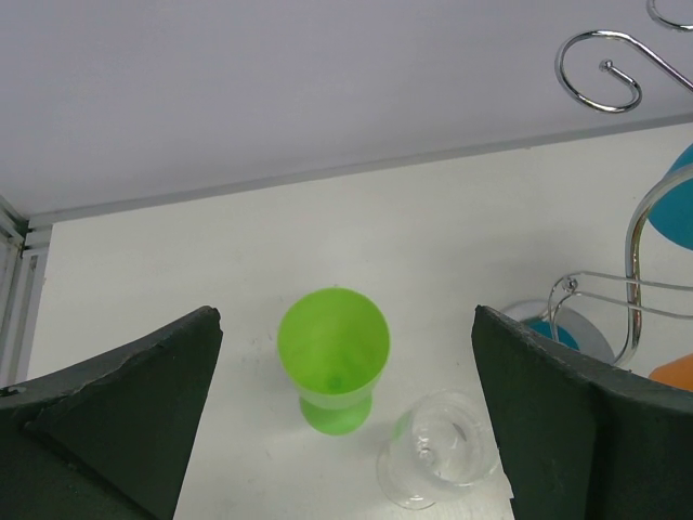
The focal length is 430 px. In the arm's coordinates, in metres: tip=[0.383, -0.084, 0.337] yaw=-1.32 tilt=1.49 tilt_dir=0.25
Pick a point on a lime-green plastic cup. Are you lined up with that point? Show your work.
Lime-green plastic cup: at (332, 340)
Spot straight below the gripper: (338, 471)
Gap right in the picture: about -0.009 m
Gap up in the picture: about 0.091 m
Picture right, in the arm's axes = (cos(yaw), sin(yaw)) = (cos(-1.32), sin(-1.32)) = (0.248, -0.969)
Picture up, in the arm's axes = (-sin(yaw), cos(yaw)) = (0.969, 0.248)
Move = gap right * picture right + gap up * picture up = -0.009 * (0.248, -0.969) + 0.091 * (0.969, 0.248) = (0.086, 0.031) m
New position = tip + move = (0.383, -0.084) + (0.086, 0.031) = (0.469, -0.053) m
Distance to move = sqrt(0.086^2 + 0.031^2) = 0.091 m
Lined up (within 0.02 m)? 0.091 >= 0.02, so no
